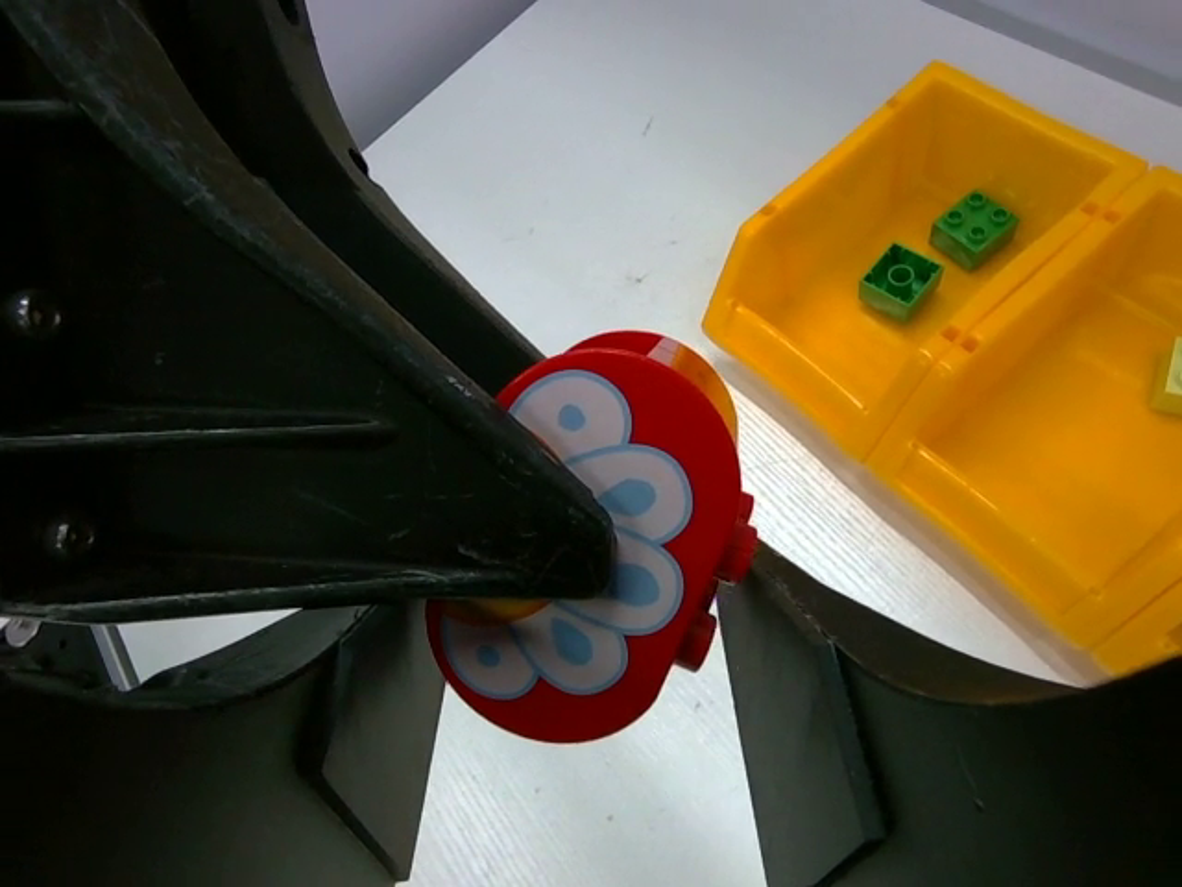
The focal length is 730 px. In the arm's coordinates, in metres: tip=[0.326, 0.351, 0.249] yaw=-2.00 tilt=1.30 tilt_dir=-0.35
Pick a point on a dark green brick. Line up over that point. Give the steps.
Dark green brick: at (979, 226)
Spot straight below the gripper: (585, 542)
Error right in the image ≈ 0.160 m
Error up in the image ≈ 0.229 m
Image right, in the arm's axes = (cos(yaw), sin(yaw)) = (cos(-2.00), sin(-2.00)) = (-0.416, -0.909)
Image up, in the arm's axes = (-sin(yaw), cos(yaw)) = (0.909, -0.416)
Move = error right × image right + error up × image up = 0.160 × (-0.416, -0.909) + 0.229 × (0.909, -0.416) = (0.142, -0.241) m
Target = tip + move = (0.326, 0.351) + (0.142, -0.241) = (0.468, 0.110) m
Length of the move = √(0.142² + (-0.241)²) = 0.280 m
Lined up already (within 0.02 m)? 0.280 ≥ 0.02, so no
